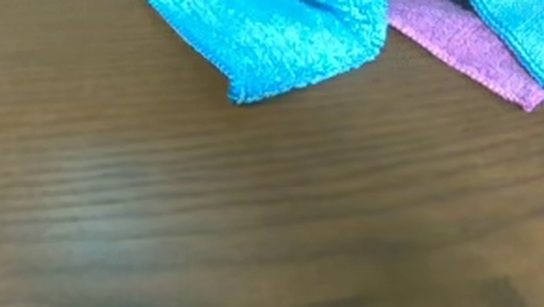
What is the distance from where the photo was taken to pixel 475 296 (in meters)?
0.215

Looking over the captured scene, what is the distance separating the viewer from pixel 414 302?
8.22 inches

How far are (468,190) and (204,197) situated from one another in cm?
10.2

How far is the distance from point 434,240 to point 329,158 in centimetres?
4.9

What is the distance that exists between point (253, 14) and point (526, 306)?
15.3 cm

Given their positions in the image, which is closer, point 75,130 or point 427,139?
point 75,130

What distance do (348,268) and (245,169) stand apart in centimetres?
5.2

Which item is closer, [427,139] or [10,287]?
[10,287]

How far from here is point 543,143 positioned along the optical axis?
0.862 feet

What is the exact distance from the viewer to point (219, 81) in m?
0.250

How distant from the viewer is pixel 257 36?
250mm

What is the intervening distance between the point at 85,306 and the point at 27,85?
0.094 m

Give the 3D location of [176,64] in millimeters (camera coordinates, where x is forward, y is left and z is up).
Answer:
(250, 39, 36)

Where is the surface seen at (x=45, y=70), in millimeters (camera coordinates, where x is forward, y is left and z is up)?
(236, 89, 33)

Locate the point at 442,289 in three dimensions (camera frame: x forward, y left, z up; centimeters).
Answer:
(21.4, -5.9, -4.8)

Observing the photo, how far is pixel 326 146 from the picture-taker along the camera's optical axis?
24.0 centimetres

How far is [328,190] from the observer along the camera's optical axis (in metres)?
0.229

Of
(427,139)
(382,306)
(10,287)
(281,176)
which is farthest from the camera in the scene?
(427,139)

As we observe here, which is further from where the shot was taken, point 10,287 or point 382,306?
point 382,306

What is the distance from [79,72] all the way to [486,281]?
172 mm

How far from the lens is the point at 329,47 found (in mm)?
257

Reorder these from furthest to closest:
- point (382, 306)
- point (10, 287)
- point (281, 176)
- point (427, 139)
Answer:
point (427, 139) > point (281, 176) > point (382, 306) > point (10, 287)

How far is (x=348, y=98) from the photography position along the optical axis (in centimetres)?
25.7
